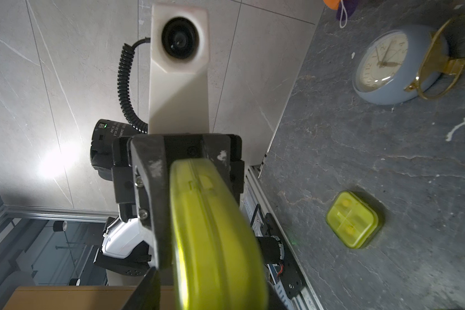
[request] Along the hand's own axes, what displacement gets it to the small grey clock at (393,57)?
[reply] 8.9 inches to the right, 3.9 inches up, 7.9 inches forward
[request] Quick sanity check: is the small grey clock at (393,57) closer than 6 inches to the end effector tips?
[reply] no
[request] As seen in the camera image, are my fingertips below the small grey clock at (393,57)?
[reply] yes
